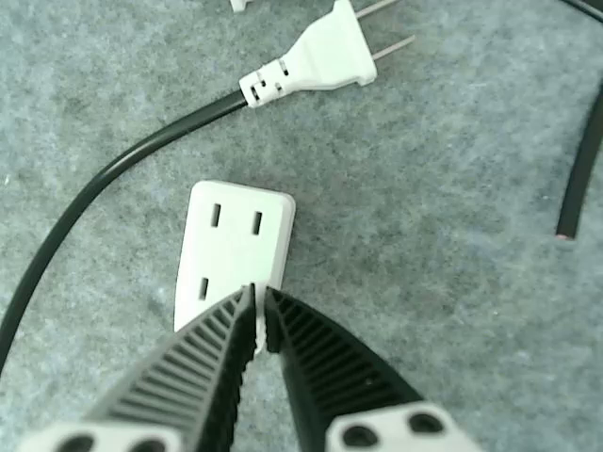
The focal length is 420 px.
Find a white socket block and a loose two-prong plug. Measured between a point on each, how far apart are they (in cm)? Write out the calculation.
White socket block: pixel (236, 245), depth ≈ 12.2 cm
Loose two-prong plug: pixel (316, 61), depth ≈ 12.4 cm
Difference across the image ≈ 5.8 cm
Depth difference = 12.4 − 12.2 = 0.2 cm
Straight-line distance = √(difference across the image² + depth difference²) = √(5.8² + 0.2²) = 5.8 cm
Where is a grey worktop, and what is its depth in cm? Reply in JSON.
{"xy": [452, 188], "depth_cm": 13.4}
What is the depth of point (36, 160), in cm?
14.7
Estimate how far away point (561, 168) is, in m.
0.13
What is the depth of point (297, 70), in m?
0.13
